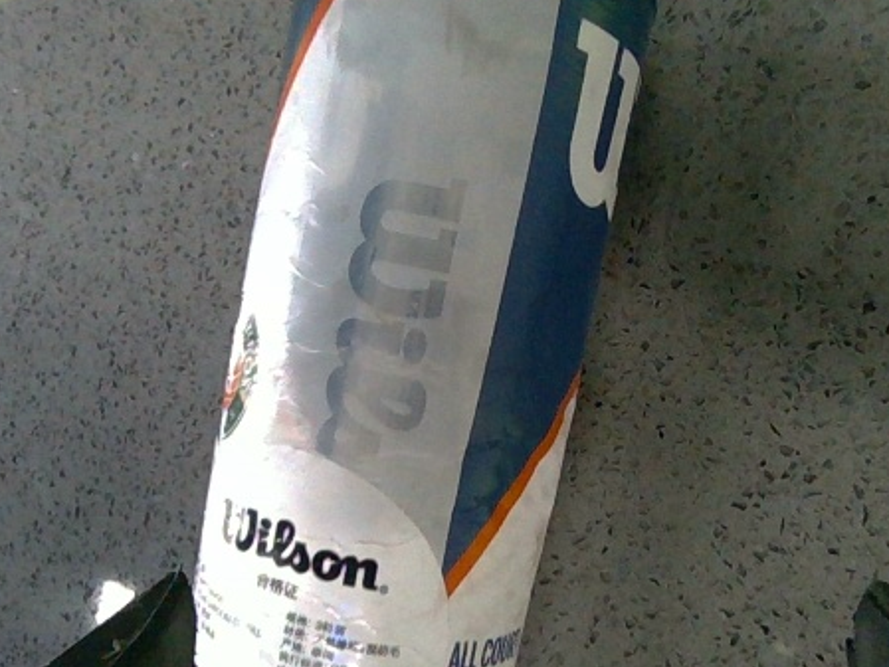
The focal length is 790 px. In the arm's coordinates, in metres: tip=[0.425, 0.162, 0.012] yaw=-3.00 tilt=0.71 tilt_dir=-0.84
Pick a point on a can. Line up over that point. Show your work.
Can: at (436, 200)
Where the gripper would land: (645, 538)
Error right in the image ~ -0.023 m
Error up in the image ~ 0.062 m
Image right, in the arm's axes = (cos(yaw), sin(yaw)) = (cos(-3.00), sin(-3.00)) = (-0.990, -0.141)
Image up, in the arm's axes = (-sin(yaw), cos(yaw)) = (0.141, -0.990)
Move = error right * image right + error up * image up = -0.023 * (-0.990, -0.141) + 0.062 * (0.141, -0.990) = (0.032, -0.058) m
New position = tip + move = (0.425, 0.162) + (0.032, -0.058) = (0.457, 0.104) m
Length of the move = sqrt(0.032**2 + (-0.058)**2) = 0.066 m
Lined up before moving (within 0.02 m)? 0.066 >= 0.02, so no
